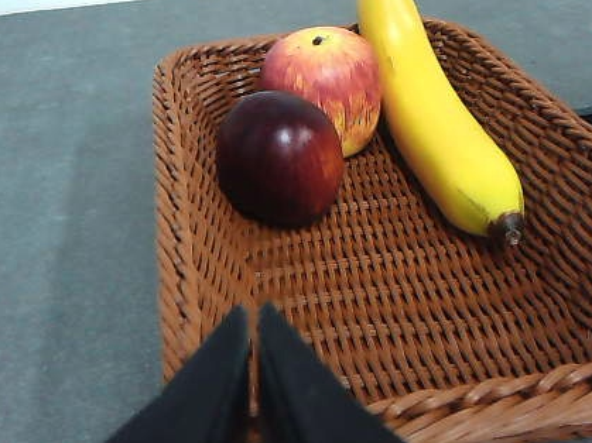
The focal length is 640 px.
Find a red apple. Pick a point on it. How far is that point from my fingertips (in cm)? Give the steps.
Where the fingertips would meet: pixel (258, 324), depth ≈ 12.3 cm
Red apple: pixel (324, 82), depth ≈ 33.9 cm
Forward = object depth - fingertip depth = 33.9 - 12.3 = 21.6 cm
Right of the fingertips ≈ 3.6 cm
Down from the fingertips ≈ -7.6 cm
Straight-line distance = √(forward² + right² + down²) = √(21.6² + 3.6² + (-7.6)²) = 23.2 cm
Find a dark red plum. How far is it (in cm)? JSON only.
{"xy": [280, 157], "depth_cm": 29.7}
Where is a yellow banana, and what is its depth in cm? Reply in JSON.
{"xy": [427, 106], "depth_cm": 33.4}
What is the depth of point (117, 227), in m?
0.35
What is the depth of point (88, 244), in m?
0.34
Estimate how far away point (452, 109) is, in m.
0.33
